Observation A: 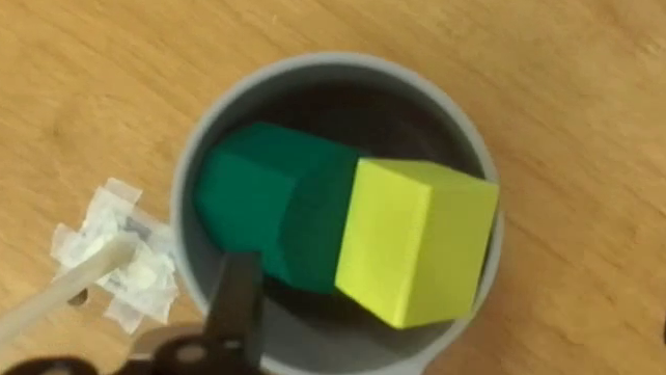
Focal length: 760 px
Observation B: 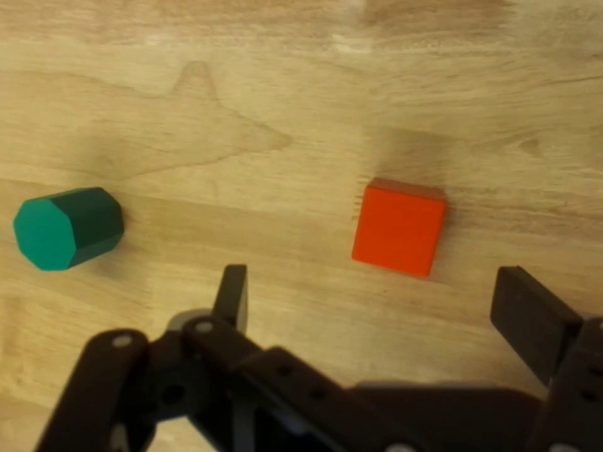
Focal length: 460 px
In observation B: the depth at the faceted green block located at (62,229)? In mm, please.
220 mm

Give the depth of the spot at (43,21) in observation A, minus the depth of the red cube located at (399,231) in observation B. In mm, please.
69 mm

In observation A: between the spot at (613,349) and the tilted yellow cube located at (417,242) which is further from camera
the spot at (613,349)

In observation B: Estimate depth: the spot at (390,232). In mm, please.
190 mm

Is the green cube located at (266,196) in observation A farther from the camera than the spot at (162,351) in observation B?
yes

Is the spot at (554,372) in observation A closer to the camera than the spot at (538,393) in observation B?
no

